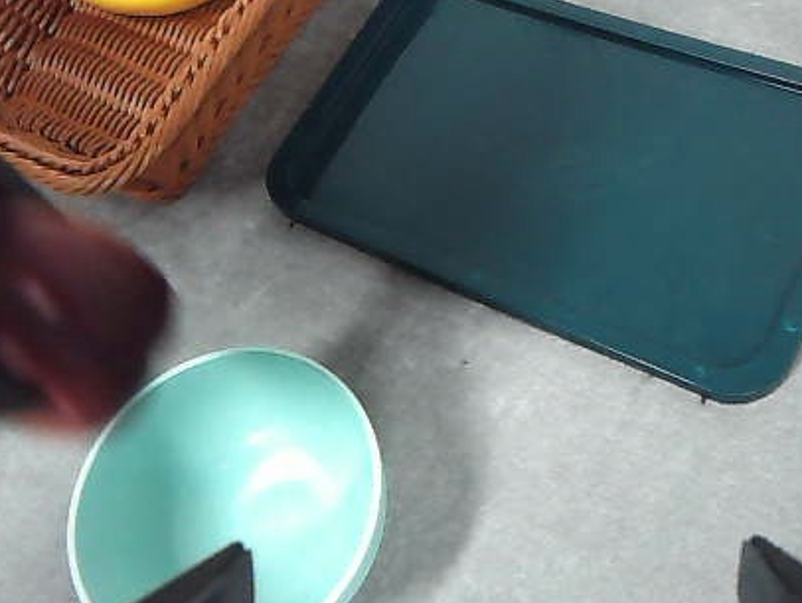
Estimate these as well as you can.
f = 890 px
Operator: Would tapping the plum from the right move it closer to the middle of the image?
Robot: no
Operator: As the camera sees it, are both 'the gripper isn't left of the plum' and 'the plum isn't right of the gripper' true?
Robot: yes
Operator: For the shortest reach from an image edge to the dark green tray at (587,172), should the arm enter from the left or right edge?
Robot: right
